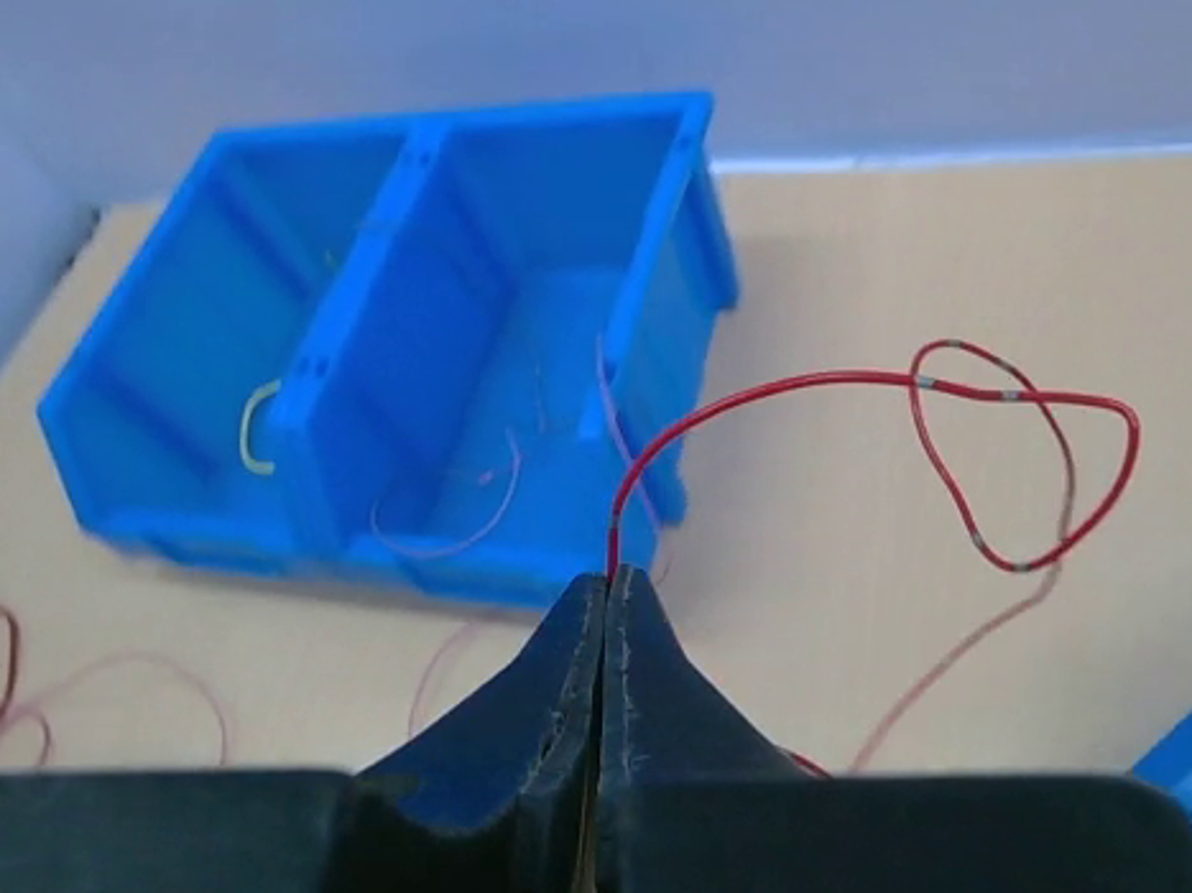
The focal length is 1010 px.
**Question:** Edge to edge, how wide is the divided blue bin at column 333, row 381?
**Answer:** The estimated width of the divided blue bin at column 333, row 381 is 331 mm.

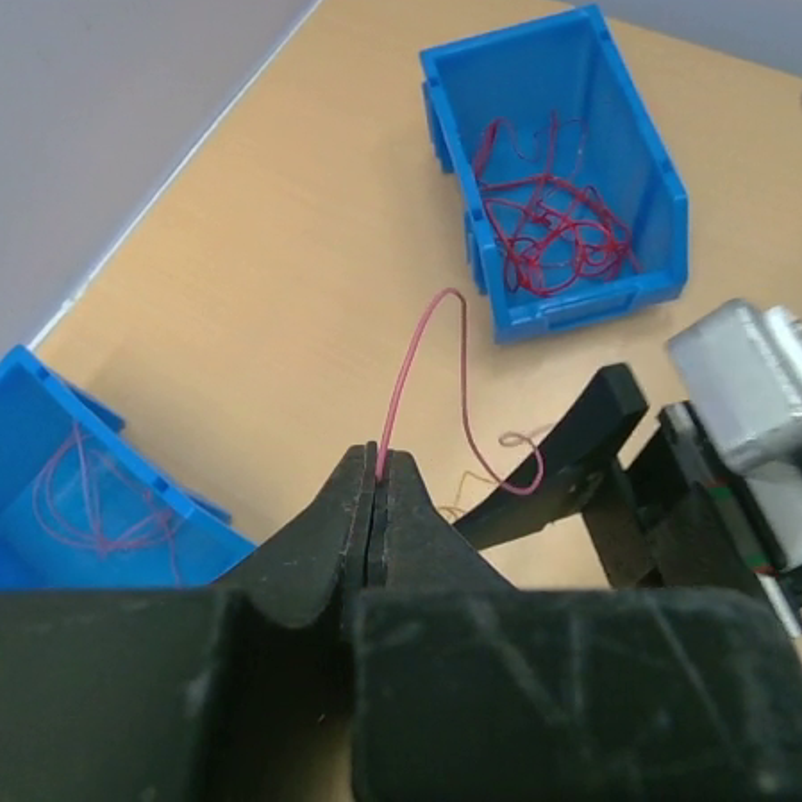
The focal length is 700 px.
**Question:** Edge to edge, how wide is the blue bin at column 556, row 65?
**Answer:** The estimated width of the blue bin at column 556, row 65 is 150 mm.

